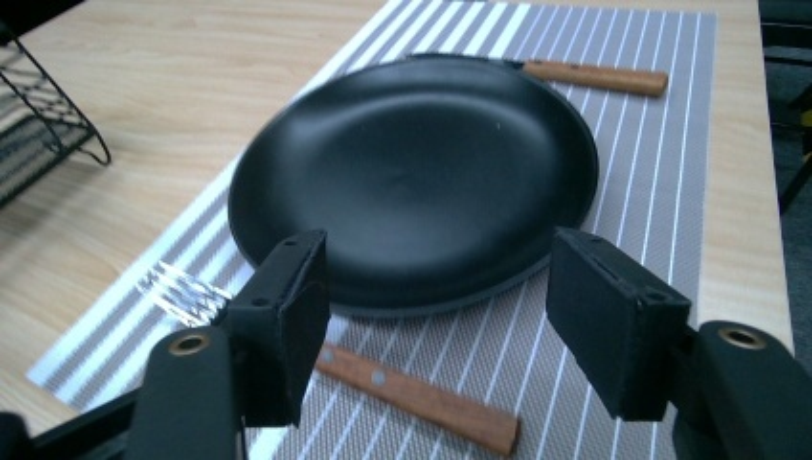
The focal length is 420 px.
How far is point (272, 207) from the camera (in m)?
0.26
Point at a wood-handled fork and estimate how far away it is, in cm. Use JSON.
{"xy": [412, 390], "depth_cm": 17.7}
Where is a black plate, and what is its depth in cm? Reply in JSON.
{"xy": [412, 177], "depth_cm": 26.5}
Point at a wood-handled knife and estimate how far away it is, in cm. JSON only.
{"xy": [596, 79], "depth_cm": 29.7}
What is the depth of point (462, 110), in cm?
29.5
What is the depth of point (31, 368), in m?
0.22
